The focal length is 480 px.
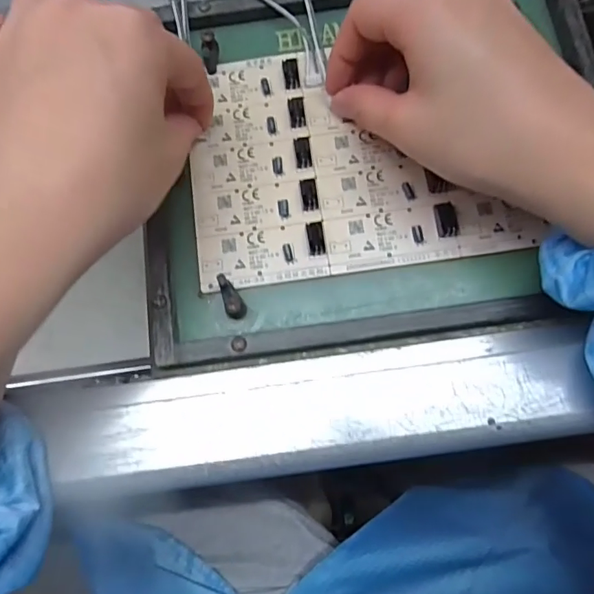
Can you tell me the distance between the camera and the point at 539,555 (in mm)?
413

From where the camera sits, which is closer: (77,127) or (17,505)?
(77,127)

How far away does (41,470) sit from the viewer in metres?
0.210

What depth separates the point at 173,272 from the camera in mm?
242

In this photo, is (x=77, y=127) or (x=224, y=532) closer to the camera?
(x=77, y=127)

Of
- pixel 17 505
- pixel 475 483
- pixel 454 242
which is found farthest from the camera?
pixel 475 483

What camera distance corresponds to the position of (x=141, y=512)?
0.411 metres

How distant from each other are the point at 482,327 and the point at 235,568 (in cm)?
30.9

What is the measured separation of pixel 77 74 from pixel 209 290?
112mm

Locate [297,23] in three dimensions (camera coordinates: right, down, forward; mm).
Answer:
(1, -151, 267)

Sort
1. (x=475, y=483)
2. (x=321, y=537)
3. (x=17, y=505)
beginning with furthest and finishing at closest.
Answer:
(x=475, y=483)
(x=321, y=537)
(x=17, y=505)

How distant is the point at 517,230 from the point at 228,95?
0.553ft

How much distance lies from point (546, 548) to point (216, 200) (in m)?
0.404

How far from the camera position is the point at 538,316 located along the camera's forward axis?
227mm

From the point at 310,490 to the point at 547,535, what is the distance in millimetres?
324

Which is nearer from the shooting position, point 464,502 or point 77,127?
point 77,127

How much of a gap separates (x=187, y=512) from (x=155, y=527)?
0.029 meters

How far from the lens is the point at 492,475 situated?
514 millimetres

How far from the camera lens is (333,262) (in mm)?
242

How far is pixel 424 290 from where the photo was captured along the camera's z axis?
0.759 feet

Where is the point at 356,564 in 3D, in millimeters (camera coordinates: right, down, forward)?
(49, 220, 399)

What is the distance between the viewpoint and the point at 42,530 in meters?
0.206

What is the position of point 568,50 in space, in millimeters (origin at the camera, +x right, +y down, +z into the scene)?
(143, -130, 255)
